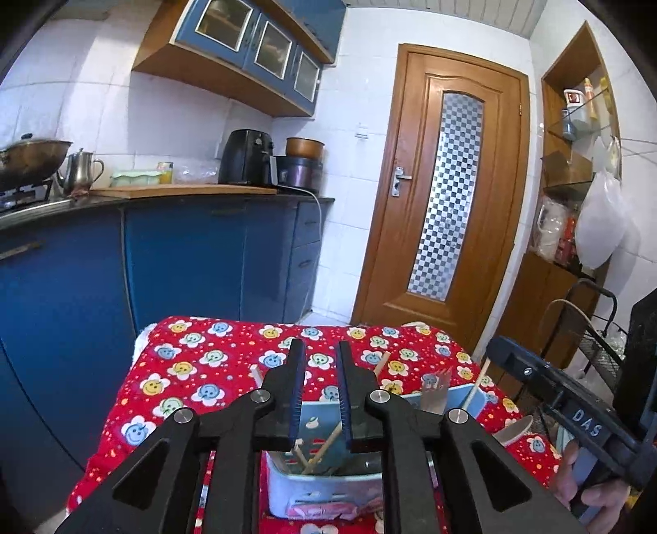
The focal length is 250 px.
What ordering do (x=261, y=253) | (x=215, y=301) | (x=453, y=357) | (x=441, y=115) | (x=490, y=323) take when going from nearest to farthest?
(x=453, y=357) → (x=215, y=301) → (x=261, y=253) → (x=441, y=115) → (x=490, y=323)

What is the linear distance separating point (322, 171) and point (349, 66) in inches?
30.73

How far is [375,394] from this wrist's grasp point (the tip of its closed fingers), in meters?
0.055

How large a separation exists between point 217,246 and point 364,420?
31.09 inches

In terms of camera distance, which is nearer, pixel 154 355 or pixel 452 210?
pixel 154 355

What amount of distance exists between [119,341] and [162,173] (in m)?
0.723

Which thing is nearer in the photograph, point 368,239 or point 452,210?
point 452,210

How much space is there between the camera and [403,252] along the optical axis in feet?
4.762

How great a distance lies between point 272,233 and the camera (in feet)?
3.459

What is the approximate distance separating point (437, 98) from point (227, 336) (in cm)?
160.2

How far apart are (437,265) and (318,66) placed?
1479mm

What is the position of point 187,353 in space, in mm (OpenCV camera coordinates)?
(-201, 107, 327)

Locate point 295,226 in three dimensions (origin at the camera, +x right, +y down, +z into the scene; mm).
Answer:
(-134, -270, 1224)

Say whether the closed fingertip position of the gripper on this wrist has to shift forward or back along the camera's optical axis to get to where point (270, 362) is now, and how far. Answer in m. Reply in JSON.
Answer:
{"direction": "forward", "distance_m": 0.222}

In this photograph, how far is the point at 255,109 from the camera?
1.288 m

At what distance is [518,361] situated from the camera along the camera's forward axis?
0.394ft

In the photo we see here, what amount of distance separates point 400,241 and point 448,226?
1.002 feet

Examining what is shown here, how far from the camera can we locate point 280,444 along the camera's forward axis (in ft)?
0.214

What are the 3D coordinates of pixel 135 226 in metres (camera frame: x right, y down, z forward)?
(-0.434, -0.128, 0.461)

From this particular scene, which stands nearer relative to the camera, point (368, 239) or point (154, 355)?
point (154, 355)

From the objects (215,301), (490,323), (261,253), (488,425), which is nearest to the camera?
(488,425)

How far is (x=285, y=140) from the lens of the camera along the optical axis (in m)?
1.513

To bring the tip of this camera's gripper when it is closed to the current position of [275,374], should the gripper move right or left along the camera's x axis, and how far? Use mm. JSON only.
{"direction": "left", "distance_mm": 18}

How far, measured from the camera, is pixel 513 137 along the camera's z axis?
983 mm

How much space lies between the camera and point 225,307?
2.913ft

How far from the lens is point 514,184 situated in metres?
1.071

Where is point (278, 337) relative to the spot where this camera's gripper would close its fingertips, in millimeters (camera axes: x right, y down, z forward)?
(-74, 60, 284)
